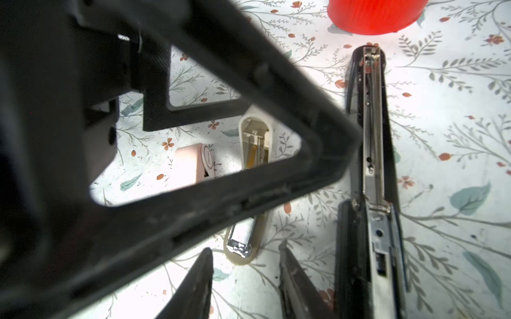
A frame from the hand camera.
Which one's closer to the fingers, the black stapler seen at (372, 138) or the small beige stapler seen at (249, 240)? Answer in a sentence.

The small beige stapler is the closer one.

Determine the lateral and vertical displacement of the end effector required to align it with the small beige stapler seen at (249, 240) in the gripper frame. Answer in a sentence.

Shift 0.1 inches to the right and 0.9 inches down.

